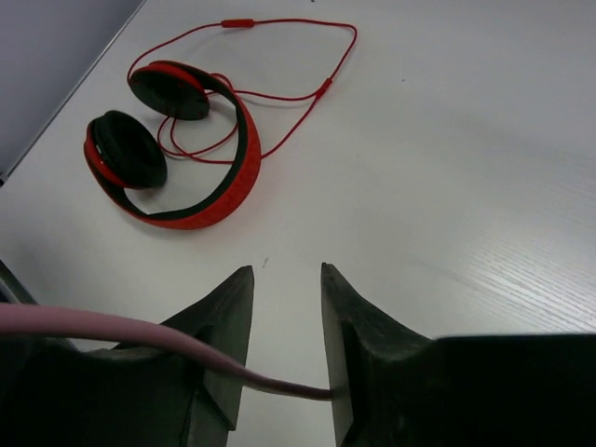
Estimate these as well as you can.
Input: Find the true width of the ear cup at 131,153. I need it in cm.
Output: 8.5
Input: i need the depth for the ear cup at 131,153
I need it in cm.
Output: 37.1
